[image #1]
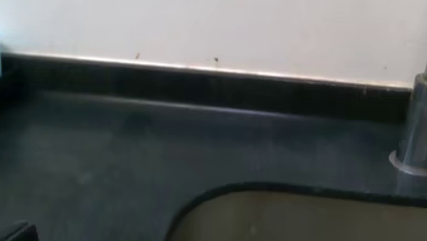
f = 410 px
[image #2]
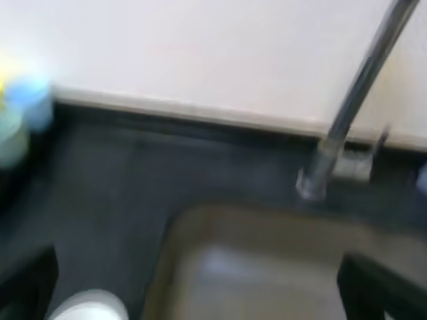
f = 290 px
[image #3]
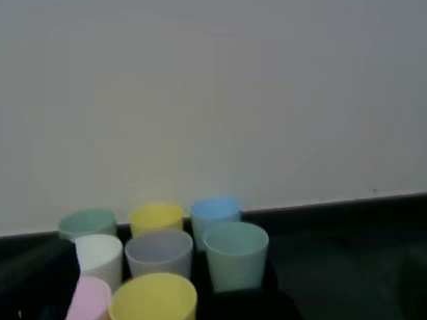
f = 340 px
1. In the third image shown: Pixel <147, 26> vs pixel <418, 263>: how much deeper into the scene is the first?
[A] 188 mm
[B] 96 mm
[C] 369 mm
C
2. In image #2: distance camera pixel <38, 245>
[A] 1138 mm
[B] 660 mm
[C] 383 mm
C
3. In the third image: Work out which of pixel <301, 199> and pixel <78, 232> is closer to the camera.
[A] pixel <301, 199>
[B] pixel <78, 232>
B
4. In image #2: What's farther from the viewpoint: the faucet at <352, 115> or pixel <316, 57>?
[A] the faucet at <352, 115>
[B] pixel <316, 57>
B
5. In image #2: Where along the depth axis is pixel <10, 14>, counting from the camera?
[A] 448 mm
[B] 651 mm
A
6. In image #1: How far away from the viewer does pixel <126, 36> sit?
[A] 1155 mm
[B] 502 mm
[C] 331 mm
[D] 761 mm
B
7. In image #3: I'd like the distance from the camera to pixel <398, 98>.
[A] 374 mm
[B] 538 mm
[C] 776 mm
B
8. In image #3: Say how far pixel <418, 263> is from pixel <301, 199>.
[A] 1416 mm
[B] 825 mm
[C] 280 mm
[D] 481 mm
D
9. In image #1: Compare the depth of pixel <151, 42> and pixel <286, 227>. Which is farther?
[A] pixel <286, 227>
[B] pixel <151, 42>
B
